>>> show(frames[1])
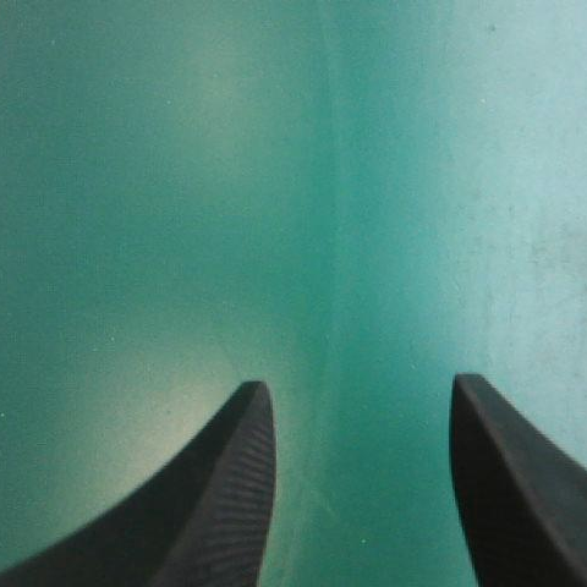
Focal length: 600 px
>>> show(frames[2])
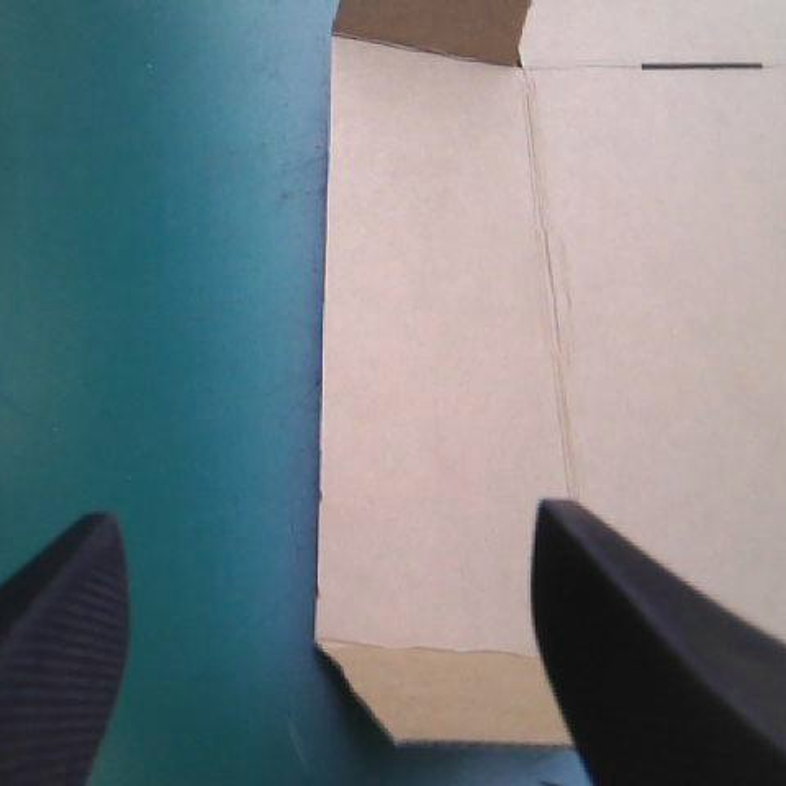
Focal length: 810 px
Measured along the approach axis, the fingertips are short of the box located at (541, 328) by 22.4 centimeters.
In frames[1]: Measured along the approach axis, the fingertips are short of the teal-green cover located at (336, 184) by 18.2 centimeters.
